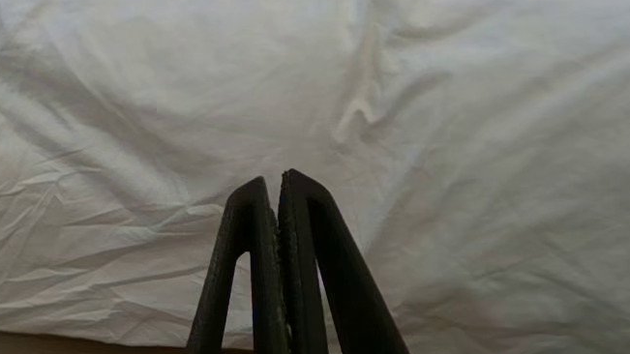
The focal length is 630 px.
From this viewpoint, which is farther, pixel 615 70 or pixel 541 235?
pixel 541 235

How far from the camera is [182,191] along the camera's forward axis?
0.501 metres

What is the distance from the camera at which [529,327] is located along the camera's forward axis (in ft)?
1.813

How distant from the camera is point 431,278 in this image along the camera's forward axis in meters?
0.522

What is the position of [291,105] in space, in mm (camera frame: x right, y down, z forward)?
(-19, -51, 477)

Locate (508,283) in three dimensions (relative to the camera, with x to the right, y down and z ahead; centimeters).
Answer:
(14.9, 8.5, 52.6)

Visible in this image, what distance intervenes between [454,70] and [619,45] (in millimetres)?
104

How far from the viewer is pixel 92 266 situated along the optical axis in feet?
1.784

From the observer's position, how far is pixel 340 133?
19.13 inches

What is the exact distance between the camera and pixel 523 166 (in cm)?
48.0

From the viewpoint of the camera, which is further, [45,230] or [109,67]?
[45,230]

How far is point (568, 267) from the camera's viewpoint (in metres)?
0.516

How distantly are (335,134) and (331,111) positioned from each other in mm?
17

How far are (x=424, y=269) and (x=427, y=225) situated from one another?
0.040m

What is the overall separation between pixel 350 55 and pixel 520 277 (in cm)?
21.7

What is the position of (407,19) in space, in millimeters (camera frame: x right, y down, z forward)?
(63, -110, 476)

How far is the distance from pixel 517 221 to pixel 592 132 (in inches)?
3.08

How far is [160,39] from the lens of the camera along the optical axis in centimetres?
48.2

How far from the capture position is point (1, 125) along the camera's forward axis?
1.655 feet

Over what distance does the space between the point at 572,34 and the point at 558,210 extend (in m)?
0.123
